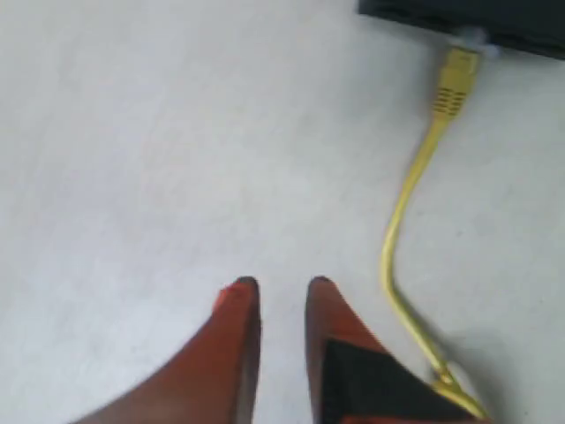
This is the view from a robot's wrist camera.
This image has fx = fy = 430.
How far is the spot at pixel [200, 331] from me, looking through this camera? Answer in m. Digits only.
0.085

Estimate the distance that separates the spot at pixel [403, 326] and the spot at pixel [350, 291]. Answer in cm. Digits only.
2.8

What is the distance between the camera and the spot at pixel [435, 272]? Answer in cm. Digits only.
18.9

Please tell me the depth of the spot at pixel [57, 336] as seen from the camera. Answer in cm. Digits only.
21.0

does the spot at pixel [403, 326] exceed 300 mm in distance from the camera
No.

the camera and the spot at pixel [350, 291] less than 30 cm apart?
Yes.

